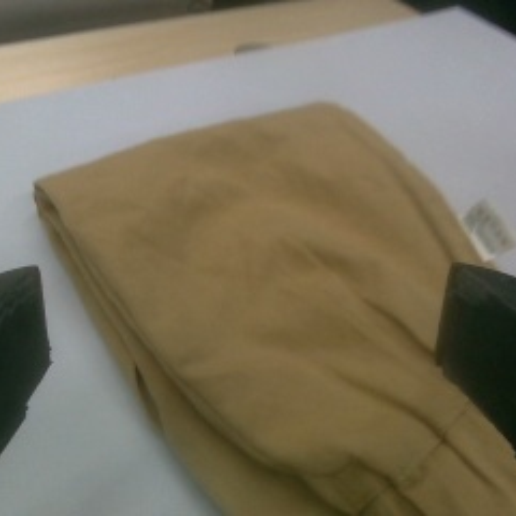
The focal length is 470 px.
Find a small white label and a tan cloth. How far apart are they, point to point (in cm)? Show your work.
Small white label: at (491, 235), depth ≈ 20.7 cm
Tan cloth: at (261, 241), depth ≈ 19.7 cm
Offset across the image ≈ 10.4 cm
Depth offset = 20.7 - 19.7 = 1.0 cm
Total distance = √(offset across the image² + depth offset²) = √(10.4² + 1.0²) = 10.4 cm
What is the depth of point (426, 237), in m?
0.21
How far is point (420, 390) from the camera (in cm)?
14.7
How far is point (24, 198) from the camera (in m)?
0.22
